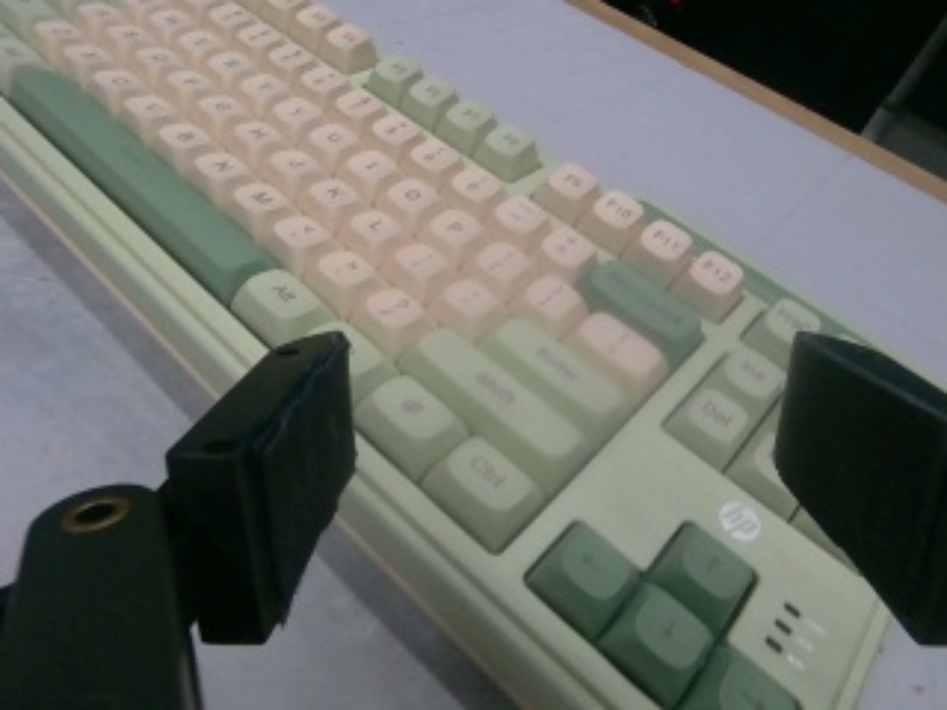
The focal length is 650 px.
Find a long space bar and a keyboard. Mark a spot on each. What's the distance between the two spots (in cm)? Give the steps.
Long space bar: pixel (202, 241), depth ≈ 17.0 cm
Keyboard: pixel (294, 196), depth ≈ 19.5 cm
Difference in the image plane ≈ 2.4 cm
Depth difference = 19.5 - 17.0 = 2.5 cm
Distance = √(difference in the image plane² + depth difference²) = √(2.4² + 2.5²) = 3.5 cm
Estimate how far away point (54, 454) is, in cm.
15.1
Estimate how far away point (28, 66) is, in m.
0.206
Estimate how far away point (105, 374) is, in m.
0.168
